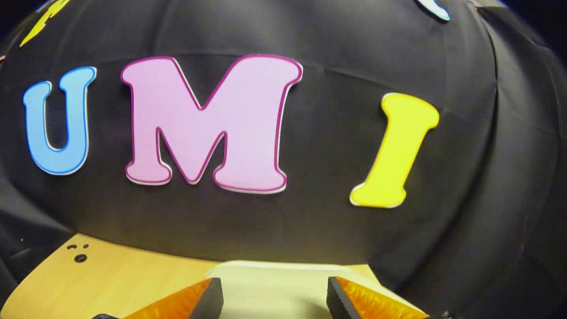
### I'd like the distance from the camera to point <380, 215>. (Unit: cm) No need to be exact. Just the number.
50

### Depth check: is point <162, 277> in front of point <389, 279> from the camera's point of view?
Yes

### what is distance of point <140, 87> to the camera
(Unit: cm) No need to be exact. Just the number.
34

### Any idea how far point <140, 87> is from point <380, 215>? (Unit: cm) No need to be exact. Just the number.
64

